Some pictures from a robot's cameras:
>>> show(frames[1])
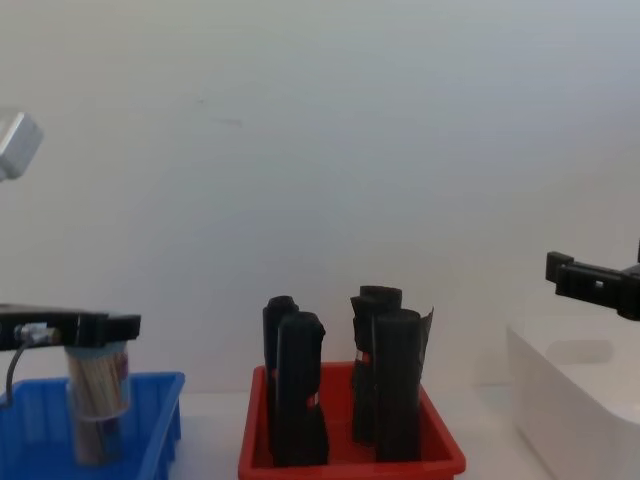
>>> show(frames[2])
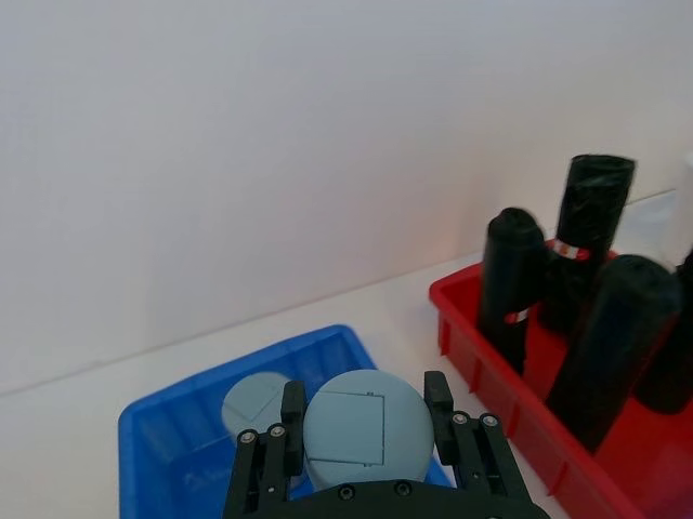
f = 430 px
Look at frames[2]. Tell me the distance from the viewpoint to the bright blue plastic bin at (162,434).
30.9 cm
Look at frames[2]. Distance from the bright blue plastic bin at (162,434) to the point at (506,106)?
42.6 cm
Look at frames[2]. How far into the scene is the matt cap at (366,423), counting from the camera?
16.1 cm
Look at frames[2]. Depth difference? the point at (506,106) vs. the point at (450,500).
30.9 cm
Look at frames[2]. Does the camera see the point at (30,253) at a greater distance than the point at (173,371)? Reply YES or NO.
NO
